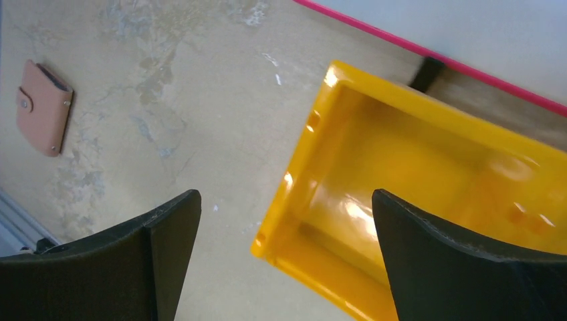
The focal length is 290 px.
Moving the orange tray @ (386,140) over to the card holder @ (44,96) requires a horizontal shift in the frame to the left.
versus the orange tray @ (386,140), the card holder @ (44,96) in camera depth: farther
